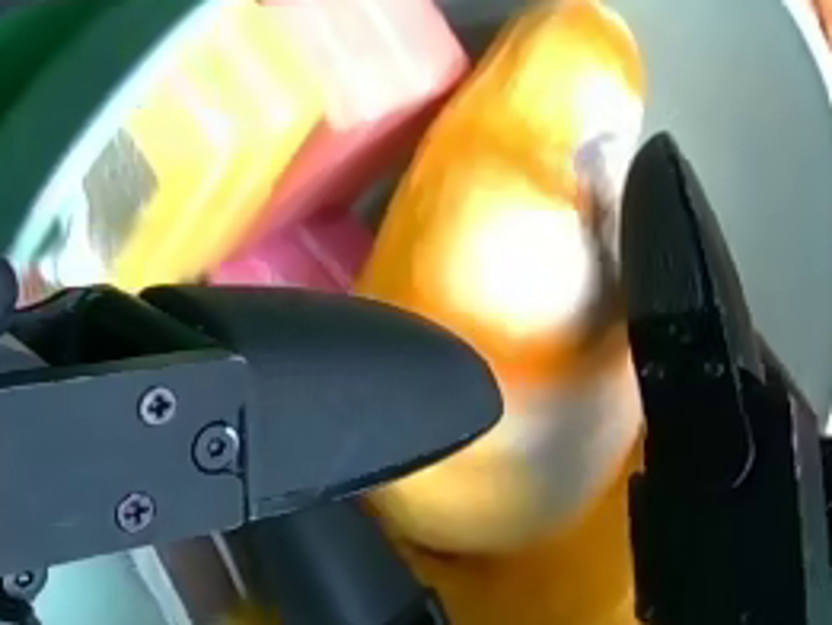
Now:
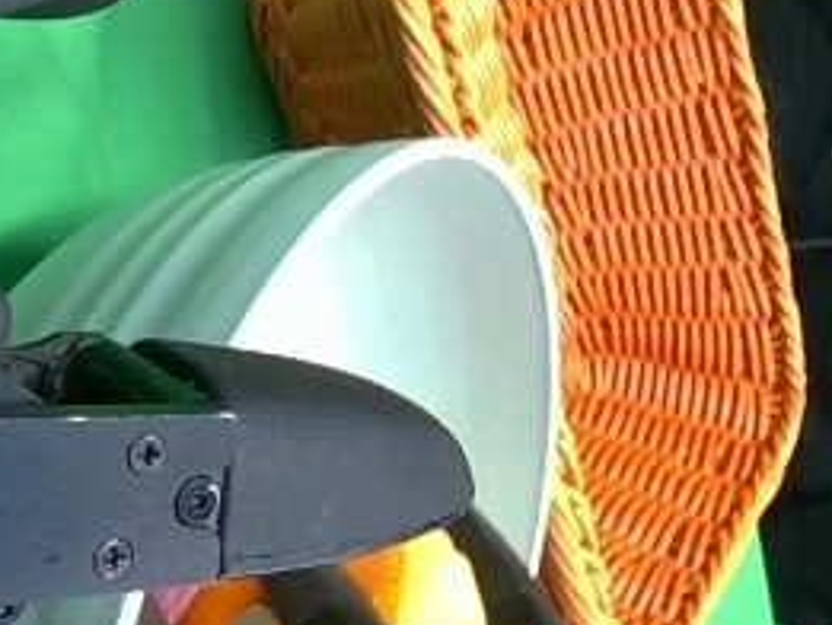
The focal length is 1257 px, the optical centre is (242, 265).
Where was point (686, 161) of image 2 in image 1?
out of view
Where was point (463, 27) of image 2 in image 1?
out of view
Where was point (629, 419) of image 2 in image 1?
out of view
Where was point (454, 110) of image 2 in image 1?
out of view
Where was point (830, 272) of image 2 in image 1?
out of view
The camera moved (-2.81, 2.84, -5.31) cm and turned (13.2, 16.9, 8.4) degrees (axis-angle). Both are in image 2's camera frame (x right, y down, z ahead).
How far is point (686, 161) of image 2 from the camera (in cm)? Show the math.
Same point in image 1: out of view, so can't triangulate
Depth by eye ≈ 47.7 cm
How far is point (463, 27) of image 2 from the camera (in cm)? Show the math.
Same point in image 1: out of view, so can't triangulate
Depth by eye ≈ 45.8 cm
